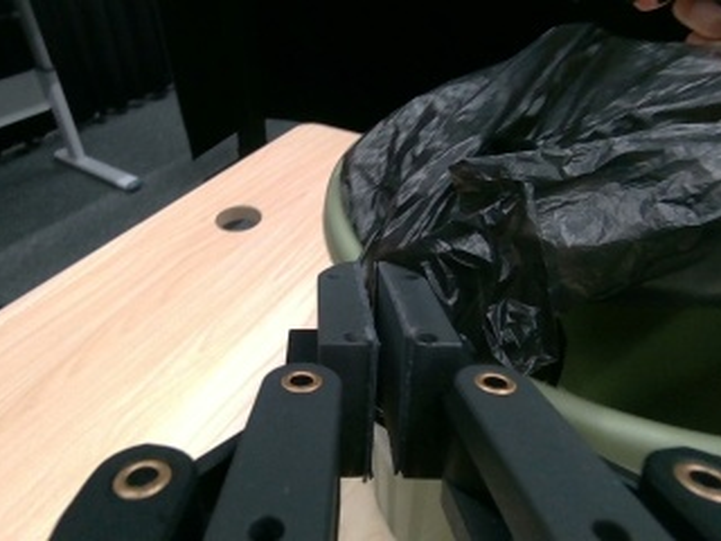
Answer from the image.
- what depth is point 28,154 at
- about 2.04 meters
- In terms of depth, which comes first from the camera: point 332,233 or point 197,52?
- point 332,233
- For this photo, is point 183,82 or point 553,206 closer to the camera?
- point 553,206
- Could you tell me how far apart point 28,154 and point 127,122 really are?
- about 0.46 meters
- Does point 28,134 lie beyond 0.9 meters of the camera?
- yes
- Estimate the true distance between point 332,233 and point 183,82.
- about 1.53 meters
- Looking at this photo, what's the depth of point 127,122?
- about 2.30 meters
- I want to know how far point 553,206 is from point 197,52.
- about 1.60 meters
